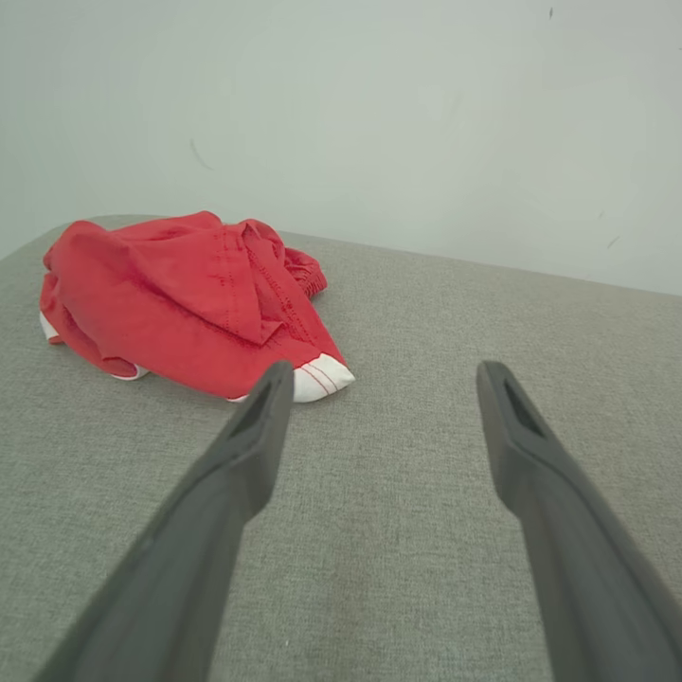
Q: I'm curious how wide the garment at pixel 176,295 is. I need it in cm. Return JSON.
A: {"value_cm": 15.4}
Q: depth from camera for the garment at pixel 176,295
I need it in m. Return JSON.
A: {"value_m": 0.241}
